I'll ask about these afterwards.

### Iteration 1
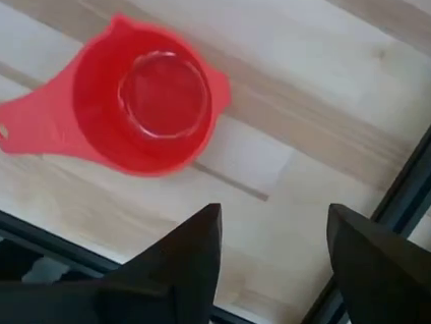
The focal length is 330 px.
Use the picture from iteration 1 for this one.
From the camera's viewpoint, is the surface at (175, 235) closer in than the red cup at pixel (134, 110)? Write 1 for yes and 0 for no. 1
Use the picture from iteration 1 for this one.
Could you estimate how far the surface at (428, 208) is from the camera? 0.196 m from the camera.

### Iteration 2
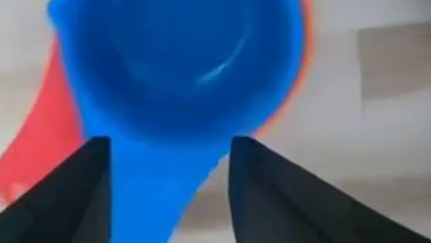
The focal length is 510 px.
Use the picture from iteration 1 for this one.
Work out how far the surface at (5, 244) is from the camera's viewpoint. 0.264 m from the camera.
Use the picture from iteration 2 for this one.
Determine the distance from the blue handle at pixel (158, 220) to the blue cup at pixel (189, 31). Around 0.069 m, point to point.

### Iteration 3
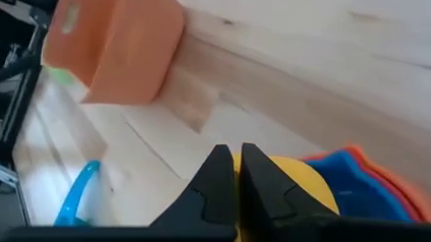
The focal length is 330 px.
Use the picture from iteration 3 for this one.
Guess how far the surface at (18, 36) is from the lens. The camera is 1.046 m from the surface at (18, 36).
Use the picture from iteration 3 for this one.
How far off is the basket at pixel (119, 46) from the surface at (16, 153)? It comes to 0.576 m.
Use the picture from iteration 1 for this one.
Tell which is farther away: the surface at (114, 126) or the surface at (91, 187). That's the surface at (91, 187).
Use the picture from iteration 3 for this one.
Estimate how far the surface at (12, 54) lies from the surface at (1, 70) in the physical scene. Looks like 0.452 m.
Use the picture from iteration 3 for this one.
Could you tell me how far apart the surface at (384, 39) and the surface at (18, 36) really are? approx 1.163 m
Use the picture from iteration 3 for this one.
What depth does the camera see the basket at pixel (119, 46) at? It's about 0.294 m away.
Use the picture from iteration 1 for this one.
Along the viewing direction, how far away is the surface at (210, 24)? Looks like 0.206 m.
